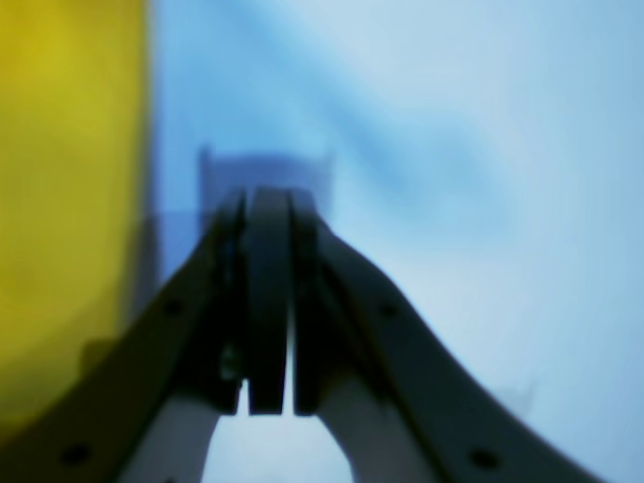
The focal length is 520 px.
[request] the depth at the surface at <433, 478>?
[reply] Somewhere near 5.7cm.
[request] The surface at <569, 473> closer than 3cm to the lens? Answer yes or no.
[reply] no
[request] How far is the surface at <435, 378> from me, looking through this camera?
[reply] I'd estimate 7.0cm.
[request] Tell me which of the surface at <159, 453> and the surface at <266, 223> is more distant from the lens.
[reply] The surface at <266, 223>, by depth.
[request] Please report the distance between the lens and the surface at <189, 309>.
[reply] 8.2cm.
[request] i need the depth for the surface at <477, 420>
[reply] The camera is 6.3cm from the surface at <477, 420>.
